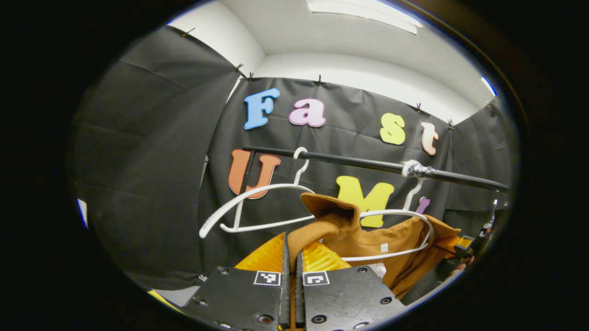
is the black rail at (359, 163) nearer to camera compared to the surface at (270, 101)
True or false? true
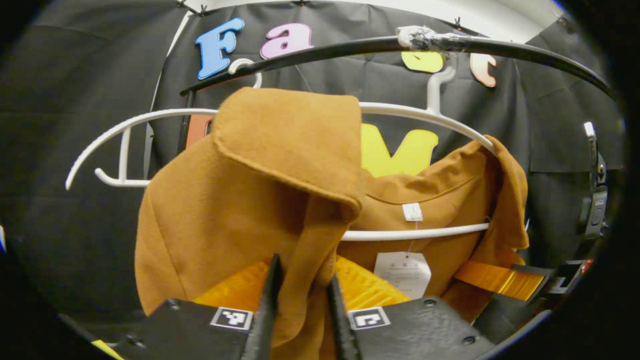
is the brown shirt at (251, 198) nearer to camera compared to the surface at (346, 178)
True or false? false
